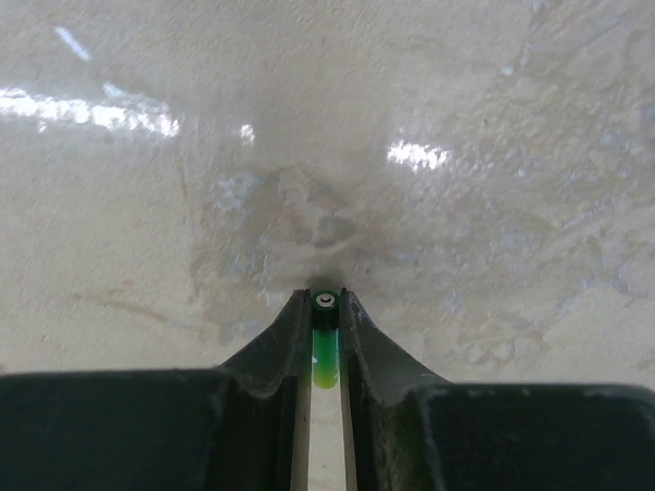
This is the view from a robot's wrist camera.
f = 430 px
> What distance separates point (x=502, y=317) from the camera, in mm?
166mm
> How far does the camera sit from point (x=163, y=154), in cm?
12.8cm
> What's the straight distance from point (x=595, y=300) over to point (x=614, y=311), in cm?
1.1cm
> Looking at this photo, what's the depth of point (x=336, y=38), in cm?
11.1cm
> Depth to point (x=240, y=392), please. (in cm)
3.7cm
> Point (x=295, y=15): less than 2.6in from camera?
nope
